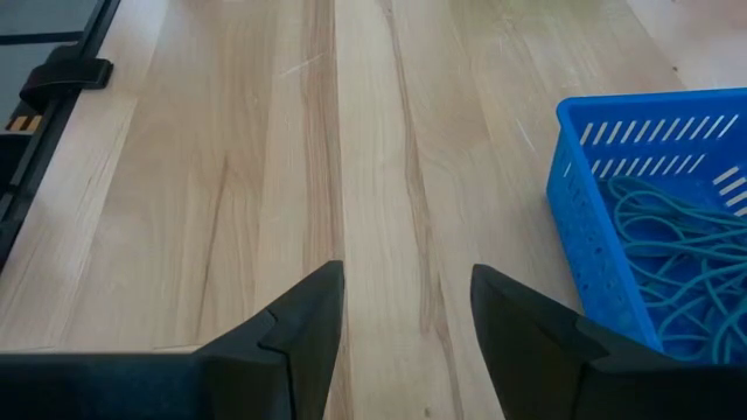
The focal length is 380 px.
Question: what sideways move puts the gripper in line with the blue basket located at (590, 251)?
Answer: 8.0 centimetres right

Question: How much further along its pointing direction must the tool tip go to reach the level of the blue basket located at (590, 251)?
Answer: 4.7 centimetres

